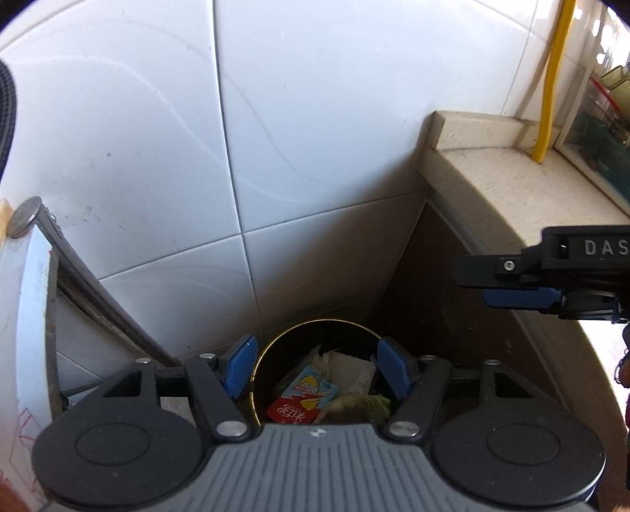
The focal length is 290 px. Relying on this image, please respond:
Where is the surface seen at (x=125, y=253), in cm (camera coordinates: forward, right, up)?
(23.7, -18.5, 1.8)

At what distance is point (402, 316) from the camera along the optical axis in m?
0.49

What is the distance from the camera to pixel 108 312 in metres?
0.24

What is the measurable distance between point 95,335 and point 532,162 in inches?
24.28

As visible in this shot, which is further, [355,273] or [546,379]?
[355,273]

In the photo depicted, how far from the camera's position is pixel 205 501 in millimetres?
37

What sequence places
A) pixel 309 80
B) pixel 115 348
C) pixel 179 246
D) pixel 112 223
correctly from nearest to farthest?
pixel 309 80
pixel 112 223
pixel 179 246
pixel 115 348

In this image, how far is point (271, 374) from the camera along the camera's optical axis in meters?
0.44

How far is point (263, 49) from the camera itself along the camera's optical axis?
6.03 inches

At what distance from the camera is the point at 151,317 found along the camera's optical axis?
324 millimetres

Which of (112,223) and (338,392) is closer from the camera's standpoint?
(112,223)

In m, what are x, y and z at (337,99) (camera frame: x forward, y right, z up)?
(0.207, 0.016, 0.140)

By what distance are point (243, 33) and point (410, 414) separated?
0.709ft

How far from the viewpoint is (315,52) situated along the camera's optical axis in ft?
0.55

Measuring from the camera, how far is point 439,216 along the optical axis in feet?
1.09

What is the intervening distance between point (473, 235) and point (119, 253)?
36.2 cm

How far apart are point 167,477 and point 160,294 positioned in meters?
0.30

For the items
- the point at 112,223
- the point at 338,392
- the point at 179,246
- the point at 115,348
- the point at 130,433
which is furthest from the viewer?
the point at 338,392

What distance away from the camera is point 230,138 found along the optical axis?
0.20 meters

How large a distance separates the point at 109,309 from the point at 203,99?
22.5cm

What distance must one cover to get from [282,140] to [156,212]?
12.4cm

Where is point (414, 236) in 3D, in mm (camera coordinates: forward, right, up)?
(392, 136, 50)
